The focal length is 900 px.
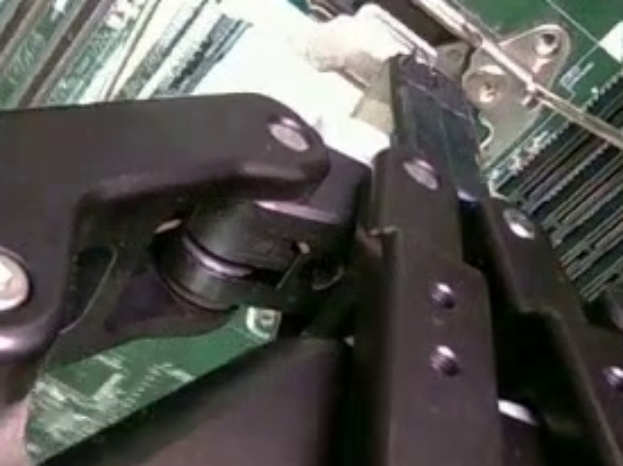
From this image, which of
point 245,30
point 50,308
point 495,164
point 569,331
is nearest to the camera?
point 50,308

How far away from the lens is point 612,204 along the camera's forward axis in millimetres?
193

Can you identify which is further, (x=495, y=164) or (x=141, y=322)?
(x=495, y=164)

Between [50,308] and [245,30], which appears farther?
[245,30]

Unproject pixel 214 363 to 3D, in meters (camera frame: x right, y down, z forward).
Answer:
(-0.024, 0.033, 0.230)

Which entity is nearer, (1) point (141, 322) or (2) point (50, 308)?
(2) point (50, 308)

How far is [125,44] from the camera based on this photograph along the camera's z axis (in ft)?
0.581

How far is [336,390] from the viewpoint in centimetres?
8.5

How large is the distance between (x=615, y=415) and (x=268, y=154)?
0.049 meters

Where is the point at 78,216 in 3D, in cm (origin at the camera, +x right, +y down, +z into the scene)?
(-2.2, -0.2, 8.5)

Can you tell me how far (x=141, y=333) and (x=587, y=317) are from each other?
0.057 m

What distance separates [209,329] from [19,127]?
0.037 metres

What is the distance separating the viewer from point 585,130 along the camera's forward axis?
17.9cm

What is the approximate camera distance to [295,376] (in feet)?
0.274

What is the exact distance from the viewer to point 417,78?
0.154 meters

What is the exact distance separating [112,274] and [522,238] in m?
0.055

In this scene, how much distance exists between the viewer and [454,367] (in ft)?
0.278

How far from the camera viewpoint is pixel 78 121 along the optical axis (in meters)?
0.096

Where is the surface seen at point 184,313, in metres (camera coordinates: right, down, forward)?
(-0.015, 0.010, 0.111)

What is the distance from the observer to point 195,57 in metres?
0.177

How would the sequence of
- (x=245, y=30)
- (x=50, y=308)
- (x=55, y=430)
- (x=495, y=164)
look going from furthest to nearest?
(x=55, y=430), (x=495, y=164), (x=245, y=30), (x=50, y=308)

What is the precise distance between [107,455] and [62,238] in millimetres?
22

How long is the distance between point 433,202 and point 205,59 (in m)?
0.075
